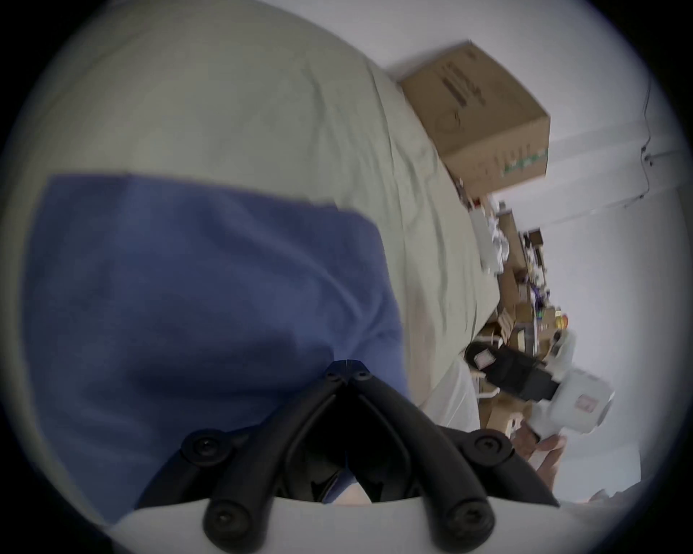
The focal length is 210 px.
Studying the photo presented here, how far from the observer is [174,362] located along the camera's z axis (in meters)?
0.073

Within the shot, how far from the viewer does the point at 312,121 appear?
0.190m

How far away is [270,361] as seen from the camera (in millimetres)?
109

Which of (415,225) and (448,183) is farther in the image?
(448,183)

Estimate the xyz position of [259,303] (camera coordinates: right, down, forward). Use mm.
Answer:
(-51, 15, 113)

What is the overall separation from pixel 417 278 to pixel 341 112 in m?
0.262

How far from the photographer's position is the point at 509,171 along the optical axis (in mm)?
667

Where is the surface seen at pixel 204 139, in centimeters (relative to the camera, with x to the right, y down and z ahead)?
(-10.7, -10.4, 10.6)

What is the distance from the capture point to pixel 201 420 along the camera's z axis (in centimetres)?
7.4

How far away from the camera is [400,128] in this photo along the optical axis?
1.285ft

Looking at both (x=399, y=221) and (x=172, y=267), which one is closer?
(x=172, y=267)

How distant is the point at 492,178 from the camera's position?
748mm

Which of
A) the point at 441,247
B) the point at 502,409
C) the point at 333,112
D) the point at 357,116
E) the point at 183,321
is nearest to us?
the point at 183,321

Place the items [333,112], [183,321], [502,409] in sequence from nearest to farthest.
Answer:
[183,321]
[333,112]
[502,409]

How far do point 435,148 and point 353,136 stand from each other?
23.30 inches

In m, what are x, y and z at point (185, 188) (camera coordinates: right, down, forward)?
(-0.099, -0.055, 0.093)

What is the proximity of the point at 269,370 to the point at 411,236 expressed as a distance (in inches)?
9.68

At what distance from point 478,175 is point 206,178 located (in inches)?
39.94

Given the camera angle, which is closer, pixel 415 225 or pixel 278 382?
pixel 278 382

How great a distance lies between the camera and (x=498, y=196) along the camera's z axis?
1979 mm

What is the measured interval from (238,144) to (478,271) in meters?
0.684

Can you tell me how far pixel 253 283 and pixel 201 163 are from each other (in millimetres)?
95

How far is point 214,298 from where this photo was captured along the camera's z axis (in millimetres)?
96
